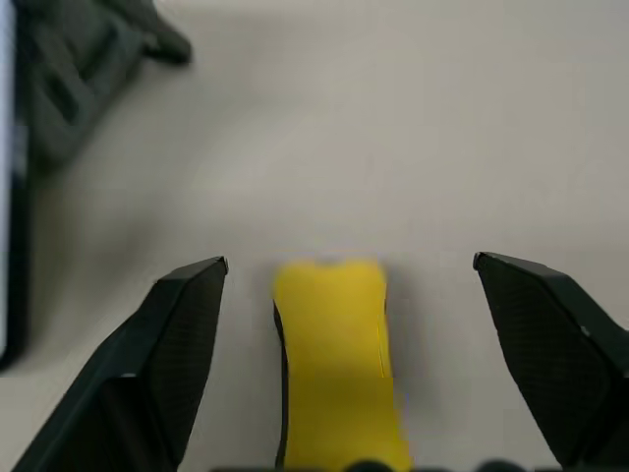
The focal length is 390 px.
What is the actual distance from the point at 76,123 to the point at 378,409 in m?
0.136

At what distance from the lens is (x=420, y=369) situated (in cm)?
11.4

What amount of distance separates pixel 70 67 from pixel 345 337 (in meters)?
0.122

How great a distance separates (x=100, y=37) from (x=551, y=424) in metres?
0.170

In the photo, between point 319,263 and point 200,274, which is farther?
point 319,263

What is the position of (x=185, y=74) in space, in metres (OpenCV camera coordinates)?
(-0.054, -0.070, 0.167)

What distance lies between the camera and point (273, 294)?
112 millimetres

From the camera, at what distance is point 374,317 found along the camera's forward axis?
11.0cm

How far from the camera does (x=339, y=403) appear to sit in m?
0.099

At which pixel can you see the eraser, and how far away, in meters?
(339, 363), 0.104 meters

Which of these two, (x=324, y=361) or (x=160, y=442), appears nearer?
(x=160, y=442)

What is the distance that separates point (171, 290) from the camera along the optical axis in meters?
0.073

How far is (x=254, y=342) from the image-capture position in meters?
0.116

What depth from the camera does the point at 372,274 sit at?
0.116 m

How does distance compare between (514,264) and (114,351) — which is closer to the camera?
(114,351)

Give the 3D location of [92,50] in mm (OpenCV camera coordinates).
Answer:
(-75, -64, 132)

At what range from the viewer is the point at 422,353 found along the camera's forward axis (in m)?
0.116

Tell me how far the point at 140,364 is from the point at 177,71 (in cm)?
14.6
